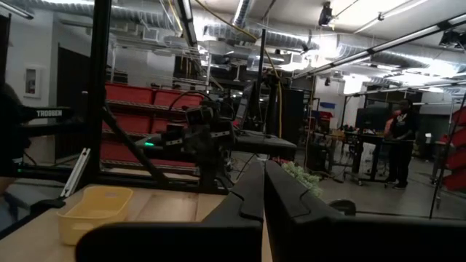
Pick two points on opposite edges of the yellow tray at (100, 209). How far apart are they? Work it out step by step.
Physical size ≈ 16.0 cm
Opposite edges: (59, 227), (132, 190)
Size in the image = √((132 - 59)² + (227 - 190)²) = 82 px
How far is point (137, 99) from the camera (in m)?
2.395
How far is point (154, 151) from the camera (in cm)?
104.5
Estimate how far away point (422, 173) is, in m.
4.918
